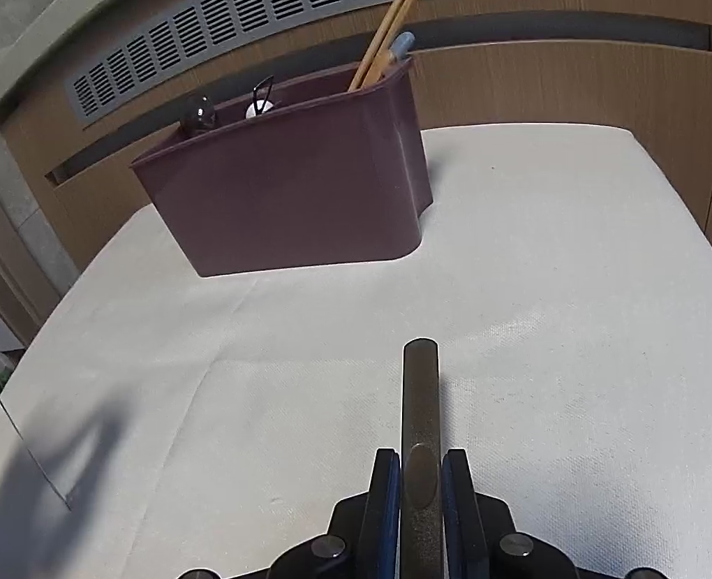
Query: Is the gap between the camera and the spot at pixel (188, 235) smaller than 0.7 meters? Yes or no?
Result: Yes.
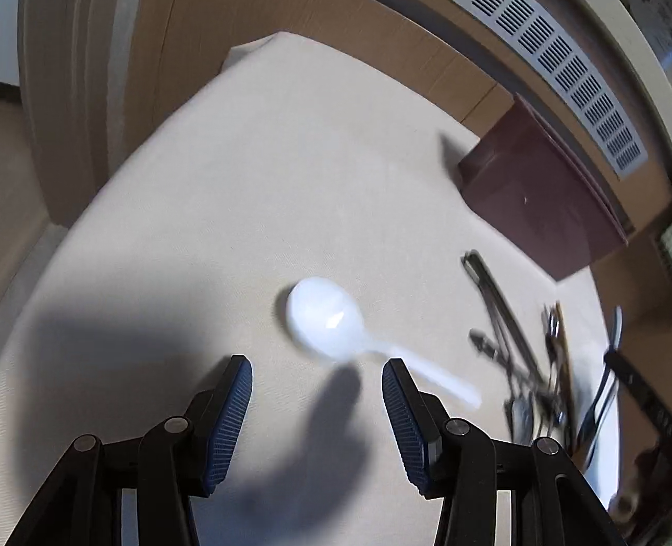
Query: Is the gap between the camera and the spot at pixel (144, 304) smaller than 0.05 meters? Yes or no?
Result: No.
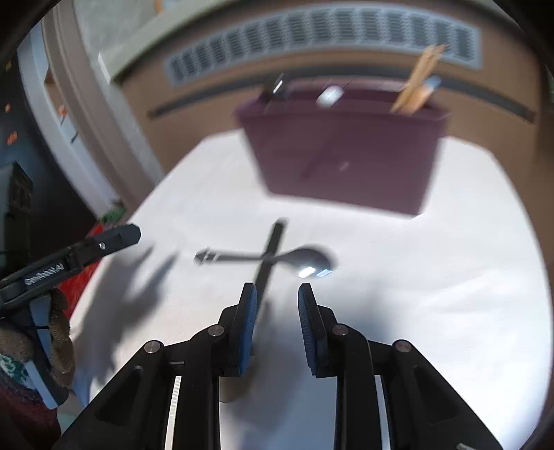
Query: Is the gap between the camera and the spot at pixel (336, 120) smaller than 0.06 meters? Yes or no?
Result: No.
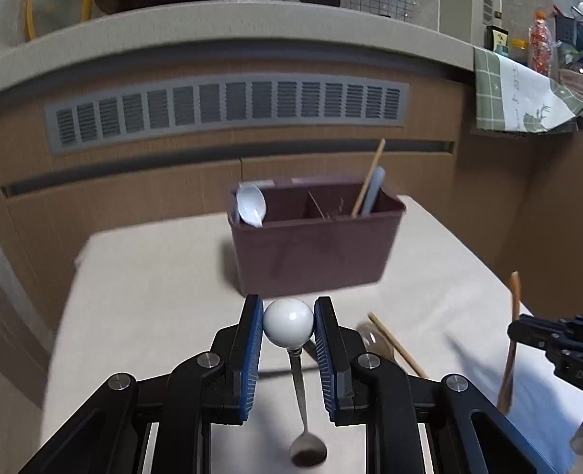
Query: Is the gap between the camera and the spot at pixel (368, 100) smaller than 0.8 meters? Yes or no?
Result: Yes.
